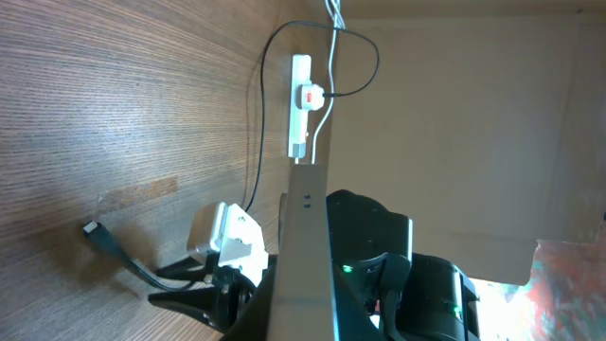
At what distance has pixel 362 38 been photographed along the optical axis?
935 millimetres

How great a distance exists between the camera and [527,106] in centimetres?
85.0

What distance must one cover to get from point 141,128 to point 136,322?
17.6 cm

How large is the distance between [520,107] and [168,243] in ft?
3.14

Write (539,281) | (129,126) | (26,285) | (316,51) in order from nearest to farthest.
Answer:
(26,285) < (129,126) < (316,51) < (539,281)

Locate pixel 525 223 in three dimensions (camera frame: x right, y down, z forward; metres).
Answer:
(0.650, 0.152, 0.896)

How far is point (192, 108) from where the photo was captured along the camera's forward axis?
319mm

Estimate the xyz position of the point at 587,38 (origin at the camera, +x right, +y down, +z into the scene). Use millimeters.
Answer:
(737, -346, 792)

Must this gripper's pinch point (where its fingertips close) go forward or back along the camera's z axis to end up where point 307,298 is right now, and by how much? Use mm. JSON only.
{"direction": "back", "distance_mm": 24}

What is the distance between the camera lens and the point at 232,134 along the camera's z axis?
1.326 ft

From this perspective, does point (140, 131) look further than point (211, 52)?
No

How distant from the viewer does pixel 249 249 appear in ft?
0.78

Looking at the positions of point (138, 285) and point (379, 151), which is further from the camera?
point (379, 151)

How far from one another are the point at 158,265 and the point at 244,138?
205mm

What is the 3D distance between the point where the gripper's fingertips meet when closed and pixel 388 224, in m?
0.14

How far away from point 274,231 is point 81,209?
0.41 meters

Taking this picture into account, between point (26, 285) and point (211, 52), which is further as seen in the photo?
point (211, 52)

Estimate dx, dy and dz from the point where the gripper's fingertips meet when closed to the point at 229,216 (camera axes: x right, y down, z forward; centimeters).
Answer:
(-5.5, 0.0, 13.6)

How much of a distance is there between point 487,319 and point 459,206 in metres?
0.72

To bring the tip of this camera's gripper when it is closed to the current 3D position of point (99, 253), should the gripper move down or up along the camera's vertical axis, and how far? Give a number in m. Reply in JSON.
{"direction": "down", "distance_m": 0.029}

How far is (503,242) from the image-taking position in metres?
0.92

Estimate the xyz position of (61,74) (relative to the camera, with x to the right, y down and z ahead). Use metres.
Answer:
(-0.153, -0.061, 0.191)

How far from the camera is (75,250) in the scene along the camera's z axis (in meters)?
0.21

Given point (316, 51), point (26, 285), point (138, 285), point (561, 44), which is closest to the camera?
point (26, 285)

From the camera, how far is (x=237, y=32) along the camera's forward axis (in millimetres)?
385

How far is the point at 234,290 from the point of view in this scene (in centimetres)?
24.6

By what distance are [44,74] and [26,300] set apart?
0.14 m
